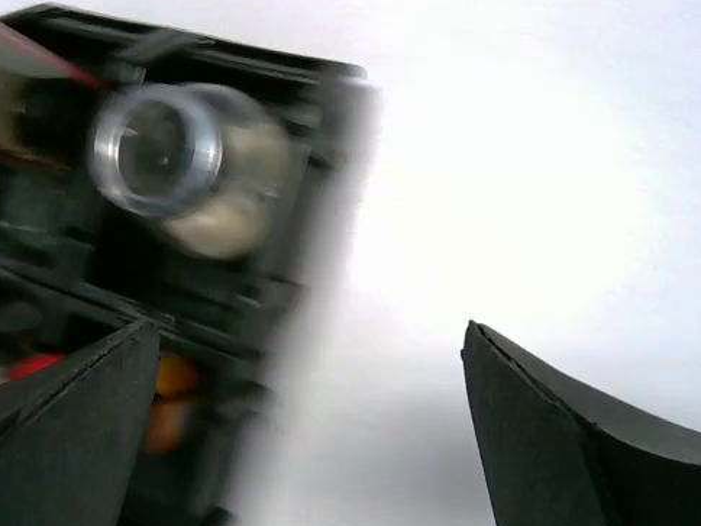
Given pixel [217, 509] and pixel [21, 70], return the one farther from the camera.
A: pixel [217, 509]
B: pixel [21, 70]
A: pixel [217, 509]
how far pixel [157, 235] from pixel [400, 381]
A: 0.36 m
B: 0.18 m
B: 0.18 m
Which sits closer to the camera, pixel [400, 381] or pixel [100, 522], in this frame?
A: pixel [400, 381]
B: pixel [100, 522]
B: pixel [100, 522]
